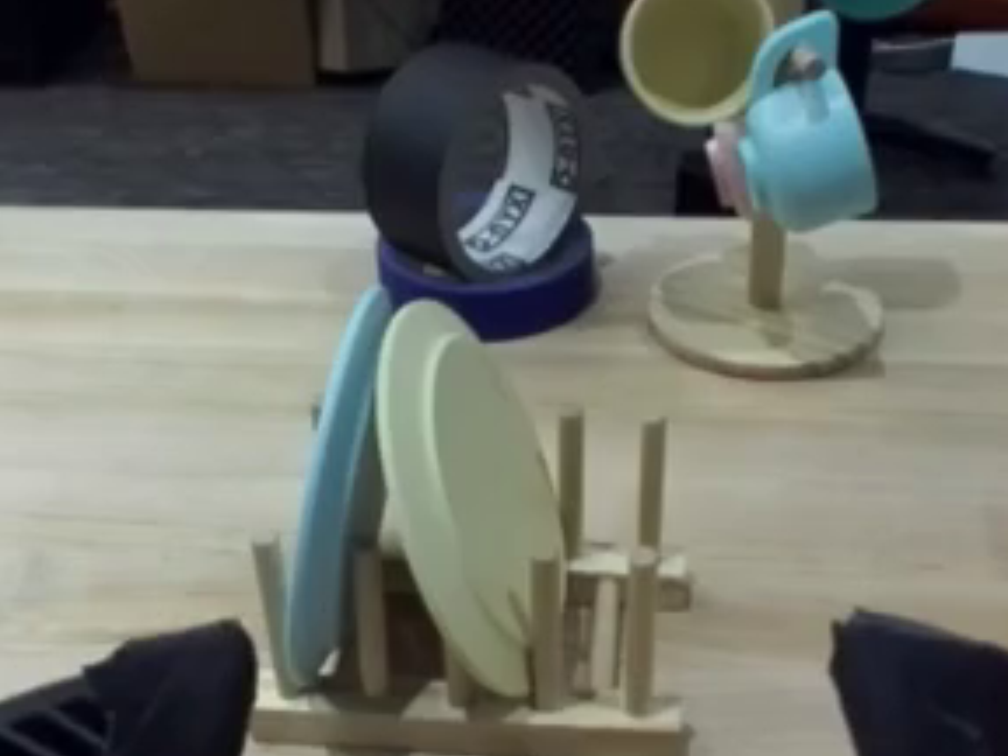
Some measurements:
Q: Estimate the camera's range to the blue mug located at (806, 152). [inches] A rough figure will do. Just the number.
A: 18
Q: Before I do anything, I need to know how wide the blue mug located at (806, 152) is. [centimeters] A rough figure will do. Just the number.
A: 4
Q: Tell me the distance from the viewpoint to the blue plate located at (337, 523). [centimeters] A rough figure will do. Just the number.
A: 32
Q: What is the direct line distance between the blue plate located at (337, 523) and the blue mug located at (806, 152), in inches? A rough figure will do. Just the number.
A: 9
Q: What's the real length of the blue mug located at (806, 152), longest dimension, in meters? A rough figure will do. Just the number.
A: 0.07
